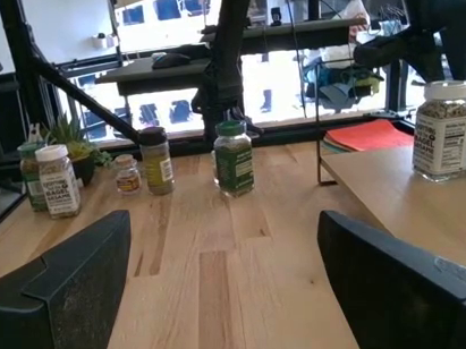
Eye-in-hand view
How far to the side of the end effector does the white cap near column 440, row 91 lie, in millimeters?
Right by 254 millimeters
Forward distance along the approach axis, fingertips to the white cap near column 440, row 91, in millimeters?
296 millimeters
